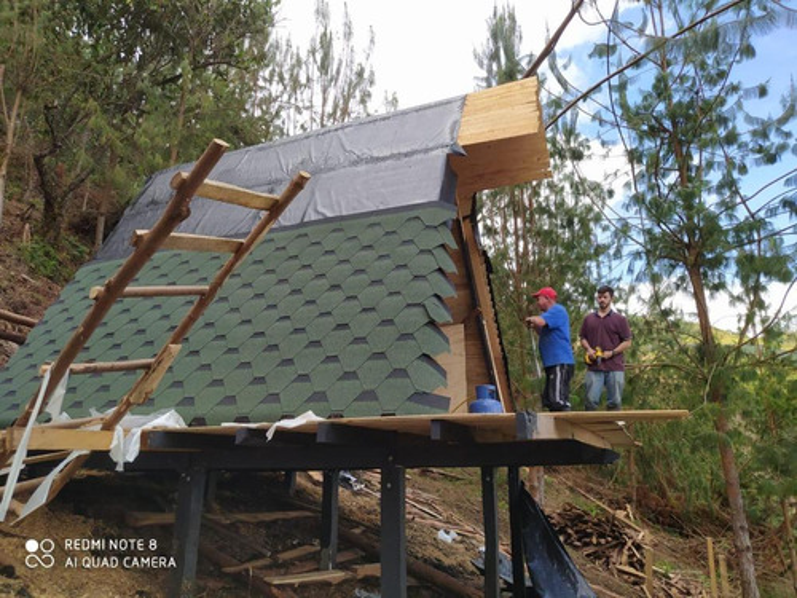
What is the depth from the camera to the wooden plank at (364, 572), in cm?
758.2
